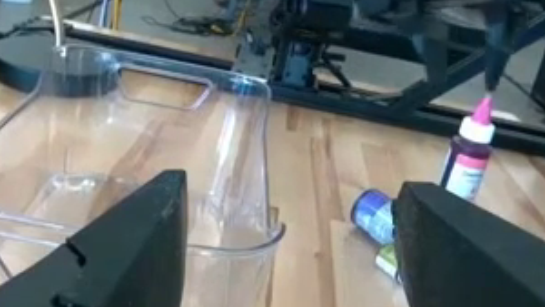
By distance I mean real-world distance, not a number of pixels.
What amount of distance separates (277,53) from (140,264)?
2.229 feet

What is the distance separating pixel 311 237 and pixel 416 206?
0.351 meters

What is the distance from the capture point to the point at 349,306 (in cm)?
38.1

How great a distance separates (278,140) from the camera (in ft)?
1.932

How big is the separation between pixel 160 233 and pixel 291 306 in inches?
11.86

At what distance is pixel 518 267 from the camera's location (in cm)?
7.4

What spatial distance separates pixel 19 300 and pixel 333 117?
24.74 inches

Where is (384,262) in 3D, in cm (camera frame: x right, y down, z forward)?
(7.8, 7.6, 43.1)

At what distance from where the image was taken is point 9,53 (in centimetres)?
61.5

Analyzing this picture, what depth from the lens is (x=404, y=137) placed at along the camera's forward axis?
0.679 m

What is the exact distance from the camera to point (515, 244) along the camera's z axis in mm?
81

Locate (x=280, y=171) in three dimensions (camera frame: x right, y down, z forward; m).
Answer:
(0.006, 0.015, 0.531)

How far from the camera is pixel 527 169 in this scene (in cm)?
72.8

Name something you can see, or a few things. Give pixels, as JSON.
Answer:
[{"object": "clear plastic tub", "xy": [88, 211]}]

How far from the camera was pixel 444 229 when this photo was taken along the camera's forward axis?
8.9 centimetres
